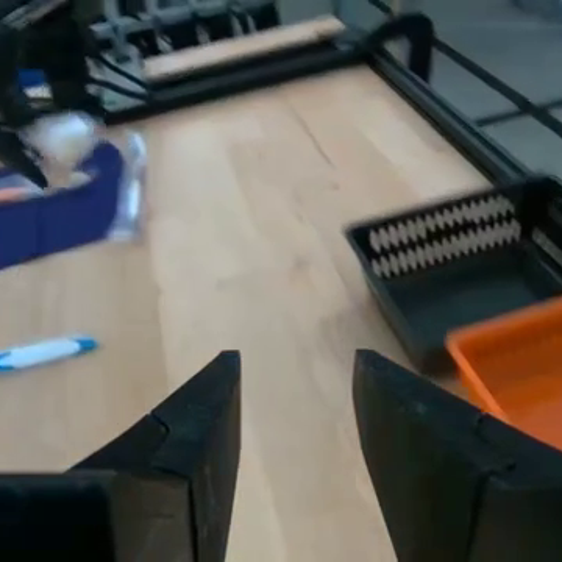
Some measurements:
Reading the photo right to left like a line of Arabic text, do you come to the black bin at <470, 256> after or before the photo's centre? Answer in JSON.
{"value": "before"}
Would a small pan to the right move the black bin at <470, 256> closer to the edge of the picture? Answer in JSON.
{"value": "no"}
